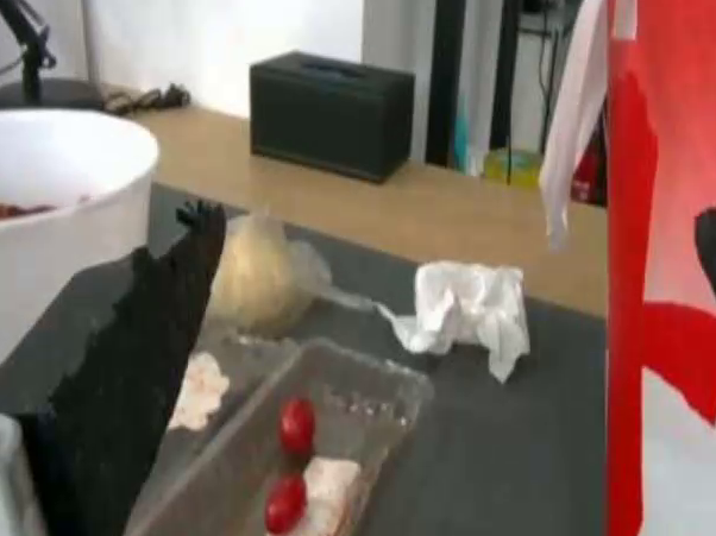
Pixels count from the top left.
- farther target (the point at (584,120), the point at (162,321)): point at (584,120)
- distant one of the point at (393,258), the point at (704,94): point at (393,258)
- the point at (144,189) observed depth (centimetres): 47.8
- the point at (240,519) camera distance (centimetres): 34.3
